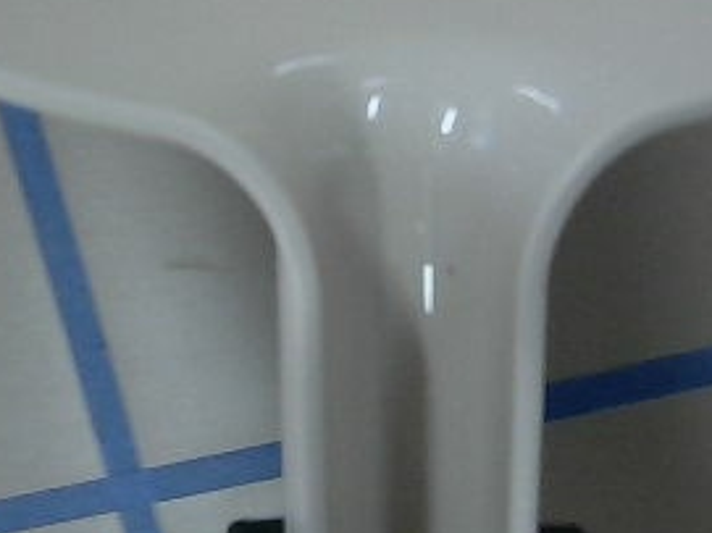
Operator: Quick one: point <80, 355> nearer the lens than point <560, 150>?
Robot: no
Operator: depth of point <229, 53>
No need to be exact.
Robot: about 159 millimetres
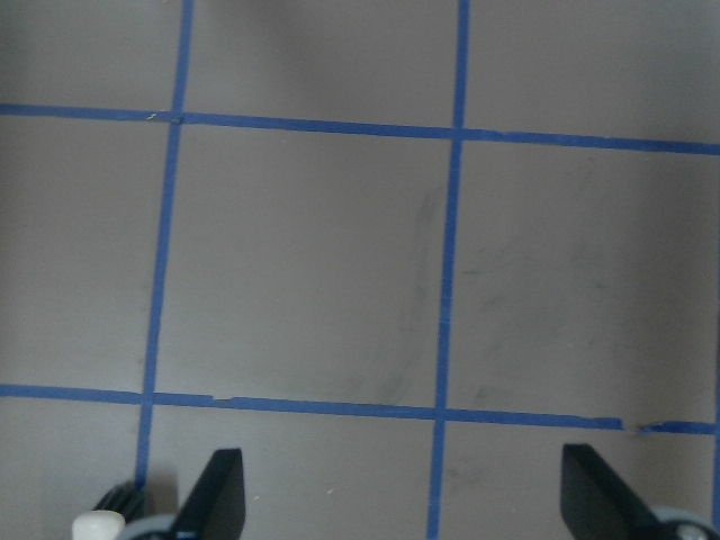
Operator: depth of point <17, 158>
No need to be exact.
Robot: about 441 millimetres
